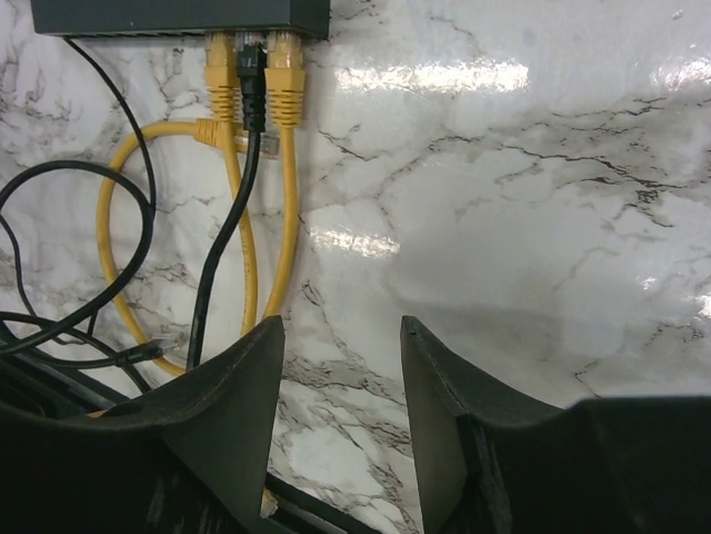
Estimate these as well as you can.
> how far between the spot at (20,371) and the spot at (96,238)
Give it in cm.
21.7 centimetres
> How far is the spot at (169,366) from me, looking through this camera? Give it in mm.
266 millimetres
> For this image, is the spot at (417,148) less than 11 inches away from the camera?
Yes
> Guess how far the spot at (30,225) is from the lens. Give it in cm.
31.8 centimetres
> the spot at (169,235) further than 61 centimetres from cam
No
